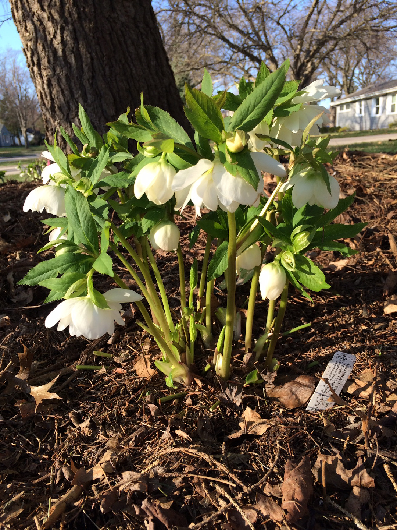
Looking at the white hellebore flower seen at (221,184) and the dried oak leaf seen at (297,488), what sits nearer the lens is the white hellebore flower.
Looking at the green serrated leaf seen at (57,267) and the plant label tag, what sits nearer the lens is the green serrated leaf.
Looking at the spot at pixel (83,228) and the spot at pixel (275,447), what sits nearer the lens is the spot at pixel (83,228).
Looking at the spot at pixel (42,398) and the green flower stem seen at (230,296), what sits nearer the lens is the green flower stem seen at (230,296).
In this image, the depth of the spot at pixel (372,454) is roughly 42.2 cm.
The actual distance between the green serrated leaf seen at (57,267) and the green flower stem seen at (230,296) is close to 15.0 cm.
